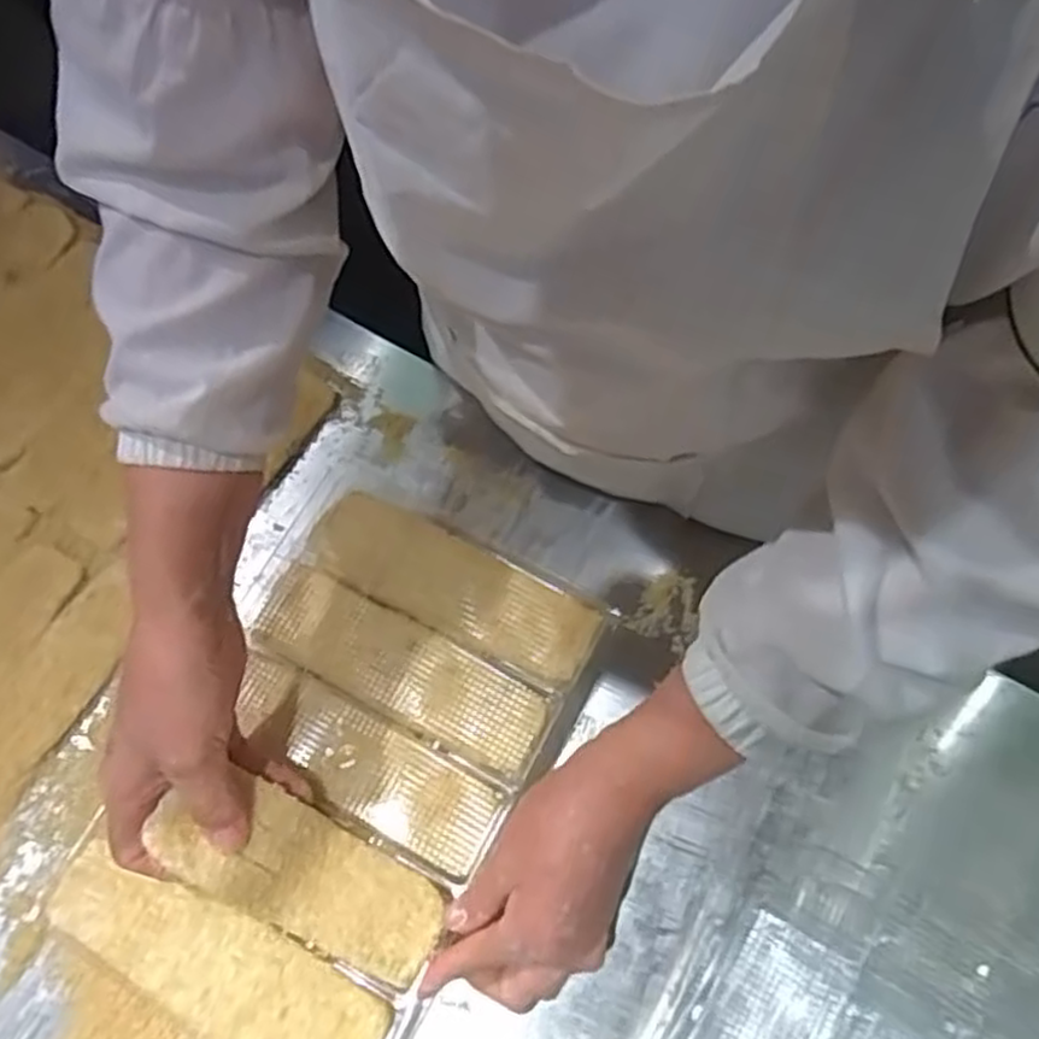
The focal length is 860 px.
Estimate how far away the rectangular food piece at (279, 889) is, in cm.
44.8
